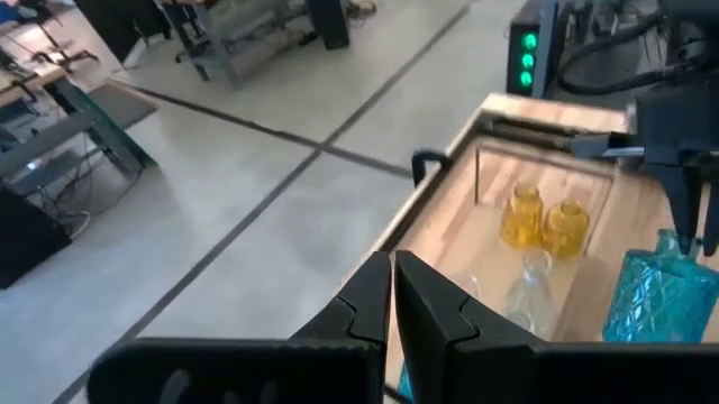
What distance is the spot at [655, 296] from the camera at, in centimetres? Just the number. 28.0
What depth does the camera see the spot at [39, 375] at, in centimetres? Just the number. 169.9
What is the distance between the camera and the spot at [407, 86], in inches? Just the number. 111.4
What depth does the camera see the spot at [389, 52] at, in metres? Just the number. 3.309
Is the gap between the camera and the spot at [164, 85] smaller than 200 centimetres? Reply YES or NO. NO
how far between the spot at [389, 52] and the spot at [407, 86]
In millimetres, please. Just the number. 682
